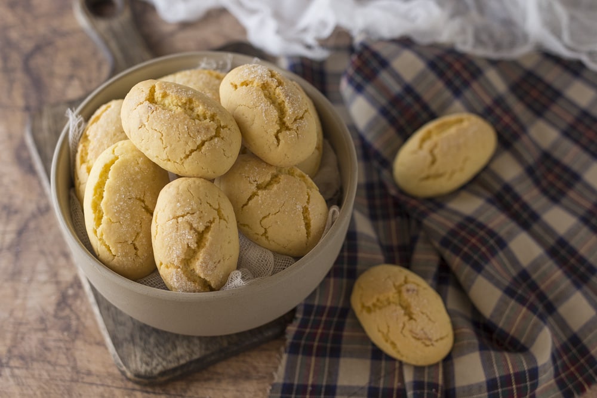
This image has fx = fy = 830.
Input: Can you estimate how wide the beige ceramic bowl actually is? In cm, please. Reply in plain English.
Output: Looks like 17.0 centimeters.
Input: Can you estimate how wide the bowl rim actually is? In cm, please. Reply in plain English.
Output: Looks like 17.1 centimeters.
Input: Please compute the straight-line distance between the beige ceramic bowl located at (218, 302) and the bowl rim located at (212, 294). In cm, please. Reply in plain English.
Output: That's roughly 0.9 centimeters.
